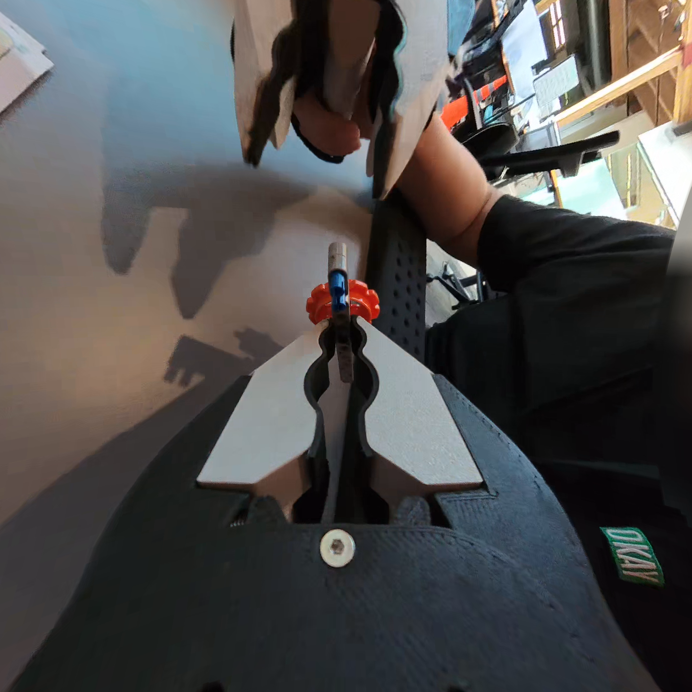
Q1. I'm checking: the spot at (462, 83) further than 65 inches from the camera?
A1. No

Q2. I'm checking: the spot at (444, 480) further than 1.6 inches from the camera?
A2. Yes

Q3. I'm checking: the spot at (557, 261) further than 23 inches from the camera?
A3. No

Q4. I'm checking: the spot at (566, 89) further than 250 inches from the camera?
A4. No

